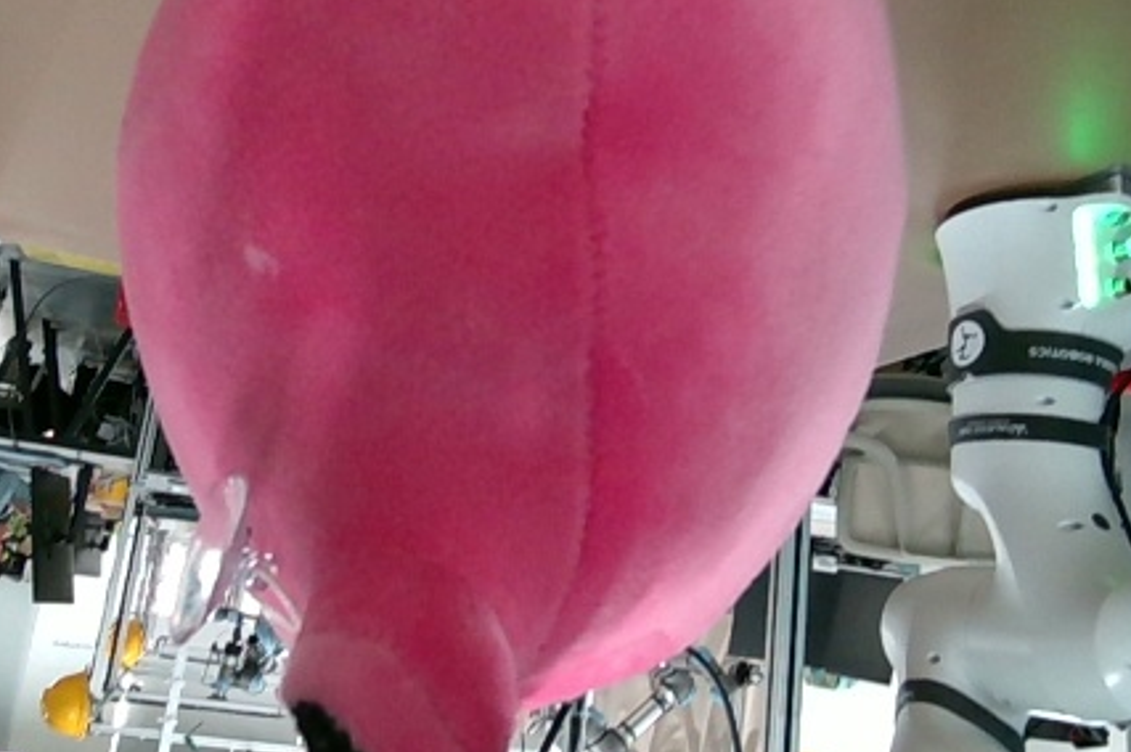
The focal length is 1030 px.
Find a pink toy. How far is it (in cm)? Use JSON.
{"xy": [515, 202], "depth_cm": 14.1}
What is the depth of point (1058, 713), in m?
0.692
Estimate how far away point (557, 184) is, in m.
0.140
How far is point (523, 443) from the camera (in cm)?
13.8
